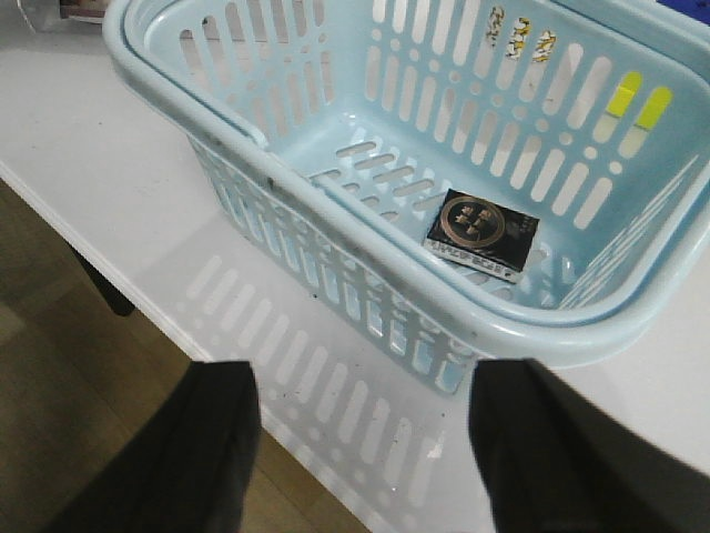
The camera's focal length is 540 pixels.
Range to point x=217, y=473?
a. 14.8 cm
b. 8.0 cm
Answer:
b
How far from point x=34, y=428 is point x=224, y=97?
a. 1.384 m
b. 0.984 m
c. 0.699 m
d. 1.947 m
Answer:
b
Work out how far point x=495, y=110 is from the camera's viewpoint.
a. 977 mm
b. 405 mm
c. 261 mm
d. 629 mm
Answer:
b
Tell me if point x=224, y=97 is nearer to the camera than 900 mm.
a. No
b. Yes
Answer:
b
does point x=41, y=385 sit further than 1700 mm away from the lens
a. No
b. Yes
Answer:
a
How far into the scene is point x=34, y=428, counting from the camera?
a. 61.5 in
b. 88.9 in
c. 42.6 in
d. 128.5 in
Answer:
c
